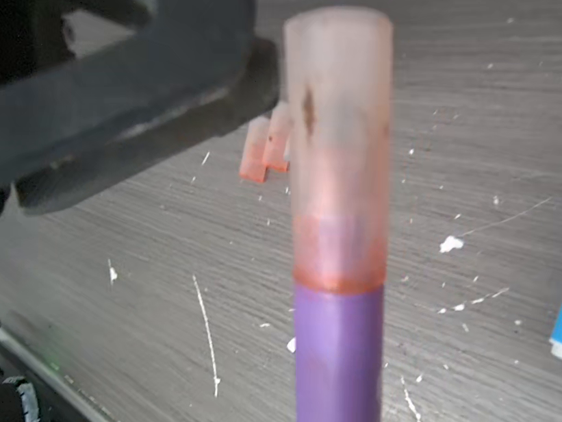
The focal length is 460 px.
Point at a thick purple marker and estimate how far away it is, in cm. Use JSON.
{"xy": [337, 40], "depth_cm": 6.1}
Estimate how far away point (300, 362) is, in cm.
7.4
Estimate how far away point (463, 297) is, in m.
0.215
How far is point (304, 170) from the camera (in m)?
0.066
